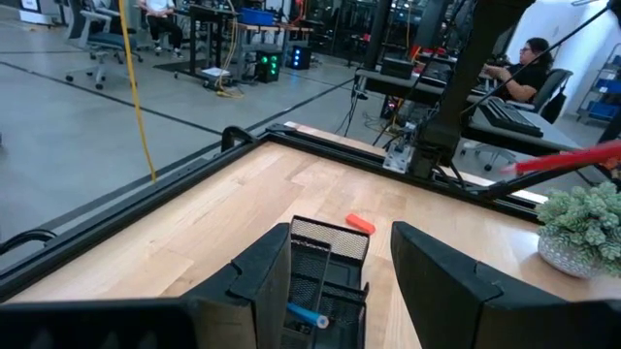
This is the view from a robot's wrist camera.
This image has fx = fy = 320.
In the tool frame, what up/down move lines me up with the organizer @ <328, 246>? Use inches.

4.2 inches down.

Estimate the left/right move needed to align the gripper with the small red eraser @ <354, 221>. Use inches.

2.2 inches to the right.

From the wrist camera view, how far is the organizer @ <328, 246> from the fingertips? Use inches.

7.6 inches.

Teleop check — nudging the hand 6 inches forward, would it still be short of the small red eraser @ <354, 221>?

Yes.

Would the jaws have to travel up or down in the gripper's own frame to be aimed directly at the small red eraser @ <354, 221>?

Down.

